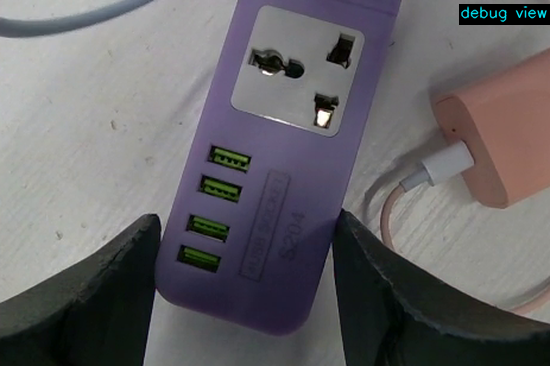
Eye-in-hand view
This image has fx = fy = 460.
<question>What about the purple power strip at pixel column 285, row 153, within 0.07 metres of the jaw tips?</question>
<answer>Yes.</answer>
